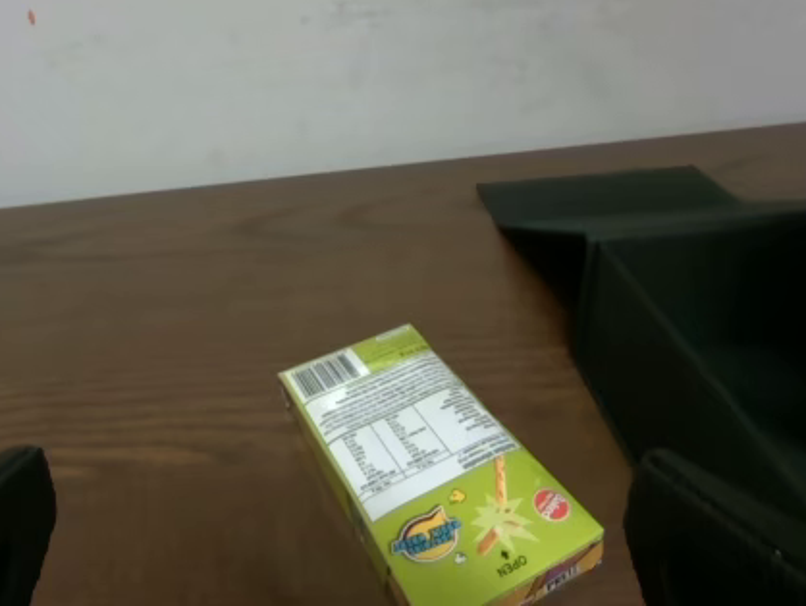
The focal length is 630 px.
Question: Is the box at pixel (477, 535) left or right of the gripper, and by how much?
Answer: About 5.5 centimeters to the right, I think.

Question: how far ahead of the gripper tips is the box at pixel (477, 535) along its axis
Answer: It's 9.8 centimeters.

